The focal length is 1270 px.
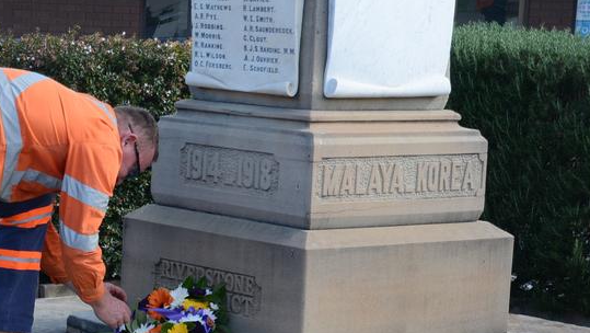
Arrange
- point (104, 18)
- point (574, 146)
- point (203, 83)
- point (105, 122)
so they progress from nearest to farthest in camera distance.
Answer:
point (105, 122), point (203, 83), point (574, 146), point (104, 18)

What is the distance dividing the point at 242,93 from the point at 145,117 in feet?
2.35

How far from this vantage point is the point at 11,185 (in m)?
4.80

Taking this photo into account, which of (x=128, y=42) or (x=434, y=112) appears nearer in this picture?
(x=434, y=112)

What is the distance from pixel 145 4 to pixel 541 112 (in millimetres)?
10782

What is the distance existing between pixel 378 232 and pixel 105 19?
1247cm

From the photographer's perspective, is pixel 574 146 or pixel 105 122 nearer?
pixel 105 122

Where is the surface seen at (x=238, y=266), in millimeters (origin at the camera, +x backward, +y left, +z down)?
(-5178, 233, 410)

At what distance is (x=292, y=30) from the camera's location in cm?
518

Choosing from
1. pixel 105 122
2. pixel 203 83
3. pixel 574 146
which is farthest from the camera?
pixel 574 146

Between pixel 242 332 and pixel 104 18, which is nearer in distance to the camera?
pixel 242 332

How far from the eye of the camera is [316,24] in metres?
5.17

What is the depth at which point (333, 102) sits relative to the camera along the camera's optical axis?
5.26 meters

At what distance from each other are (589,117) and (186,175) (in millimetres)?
2832

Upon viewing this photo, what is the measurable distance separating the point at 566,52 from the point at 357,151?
8.79 feet

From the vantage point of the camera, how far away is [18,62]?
7.50 m

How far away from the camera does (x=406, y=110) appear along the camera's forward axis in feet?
18.3

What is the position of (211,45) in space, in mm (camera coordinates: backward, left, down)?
(-5582, 367, -534)

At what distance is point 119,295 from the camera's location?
528 cm

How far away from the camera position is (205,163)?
5.45 metres

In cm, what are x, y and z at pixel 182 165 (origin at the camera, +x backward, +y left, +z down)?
(-555, 49, 0)

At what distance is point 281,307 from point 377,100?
103 centimetres

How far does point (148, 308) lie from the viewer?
16.9 feet
